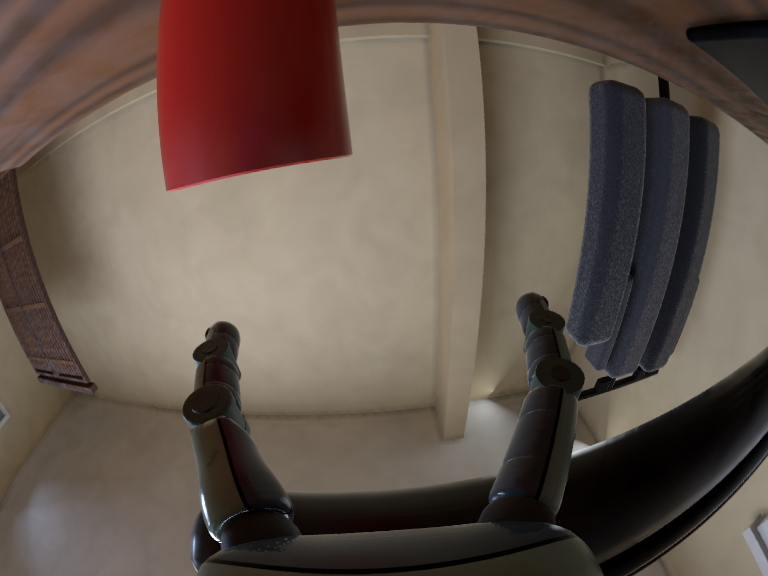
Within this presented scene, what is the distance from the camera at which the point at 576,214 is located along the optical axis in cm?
188.8

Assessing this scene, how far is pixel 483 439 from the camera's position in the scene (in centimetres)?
220.2

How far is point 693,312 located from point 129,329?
13.828ft

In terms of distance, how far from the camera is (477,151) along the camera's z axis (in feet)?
4.383

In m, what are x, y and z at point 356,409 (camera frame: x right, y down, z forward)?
(-0.245, 1.082, 2.578)

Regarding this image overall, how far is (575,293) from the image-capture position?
3.358 feet

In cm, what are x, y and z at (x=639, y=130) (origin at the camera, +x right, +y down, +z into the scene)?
(82.5, -50.9, 65.1)

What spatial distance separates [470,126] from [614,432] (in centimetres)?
238.2

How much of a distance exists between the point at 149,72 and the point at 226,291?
211.5cm

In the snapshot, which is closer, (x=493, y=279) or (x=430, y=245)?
(x=430, y=245)

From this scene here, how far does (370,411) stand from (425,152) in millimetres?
2149

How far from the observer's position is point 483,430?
228.7cm

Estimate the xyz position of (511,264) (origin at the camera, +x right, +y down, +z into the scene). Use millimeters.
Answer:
(903, -166, 2039)

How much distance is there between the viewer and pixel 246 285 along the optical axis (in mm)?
2015

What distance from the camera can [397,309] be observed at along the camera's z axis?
7.054 feet

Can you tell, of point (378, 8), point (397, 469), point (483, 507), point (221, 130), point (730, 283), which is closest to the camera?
point (221, 130)

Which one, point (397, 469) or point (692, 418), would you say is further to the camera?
point (397, 469)

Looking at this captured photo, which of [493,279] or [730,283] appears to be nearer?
[730,283]

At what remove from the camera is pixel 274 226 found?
72.79 inches

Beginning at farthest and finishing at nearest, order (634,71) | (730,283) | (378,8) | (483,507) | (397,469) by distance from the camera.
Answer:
(397,469) → (634,71) → (730,283) → (378,8) → (483,507)

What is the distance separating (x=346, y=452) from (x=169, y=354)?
1795 mm

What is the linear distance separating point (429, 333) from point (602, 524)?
2.210 meters

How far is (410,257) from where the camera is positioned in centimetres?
198.6
